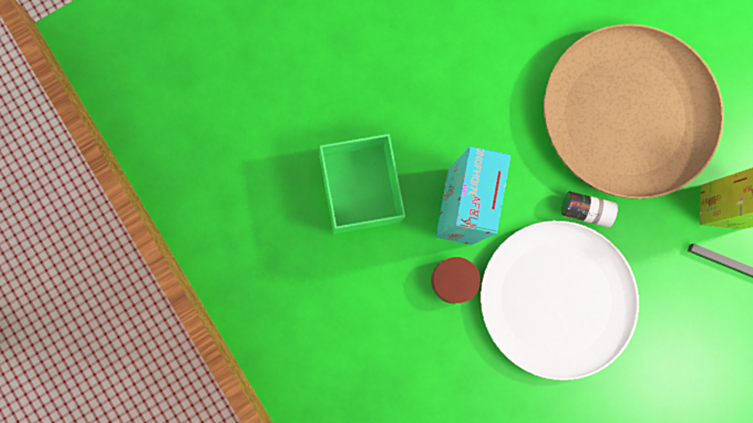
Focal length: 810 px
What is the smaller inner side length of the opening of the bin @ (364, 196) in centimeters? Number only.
8.4

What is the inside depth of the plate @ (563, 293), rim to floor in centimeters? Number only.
1.5

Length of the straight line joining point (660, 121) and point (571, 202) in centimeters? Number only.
17.8

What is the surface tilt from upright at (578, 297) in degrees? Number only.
90

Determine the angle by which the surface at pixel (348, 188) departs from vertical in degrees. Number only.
90

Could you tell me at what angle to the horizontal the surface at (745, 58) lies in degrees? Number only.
0

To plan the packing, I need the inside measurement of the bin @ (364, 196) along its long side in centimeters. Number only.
10.1

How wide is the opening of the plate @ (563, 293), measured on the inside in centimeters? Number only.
19.6

